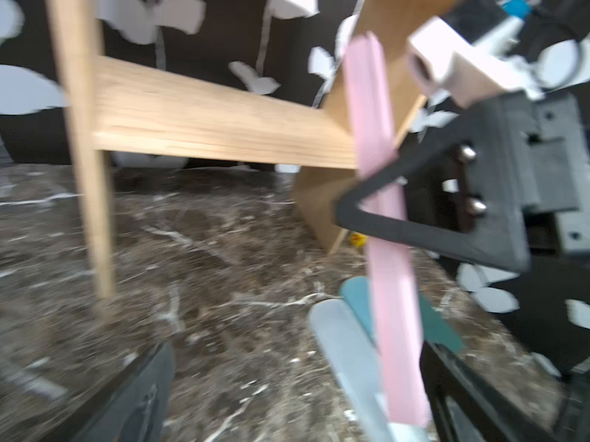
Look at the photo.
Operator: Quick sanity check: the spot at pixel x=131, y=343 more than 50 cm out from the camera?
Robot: no
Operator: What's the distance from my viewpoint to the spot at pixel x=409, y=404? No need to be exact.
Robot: 14 cm
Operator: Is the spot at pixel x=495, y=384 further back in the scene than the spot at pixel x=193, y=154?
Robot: yes
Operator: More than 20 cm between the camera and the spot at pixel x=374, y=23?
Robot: yes
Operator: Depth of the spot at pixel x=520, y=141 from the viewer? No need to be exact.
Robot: 10 cm
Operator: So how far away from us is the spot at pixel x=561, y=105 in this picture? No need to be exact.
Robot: 10 cm
